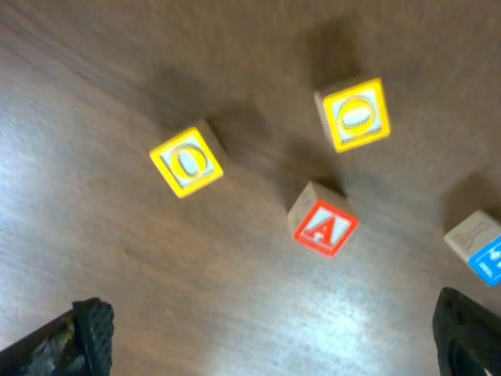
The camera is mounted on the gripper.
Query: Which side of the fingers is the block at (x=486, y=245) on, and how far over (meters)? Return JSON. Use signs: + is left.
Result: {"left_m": -0.139}
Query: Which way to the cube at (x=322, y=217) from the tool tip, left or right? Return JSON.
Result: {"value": "right"}
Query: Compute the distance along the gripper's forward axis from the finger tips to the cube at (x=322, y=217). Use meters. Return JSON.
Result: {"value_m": 0.105}
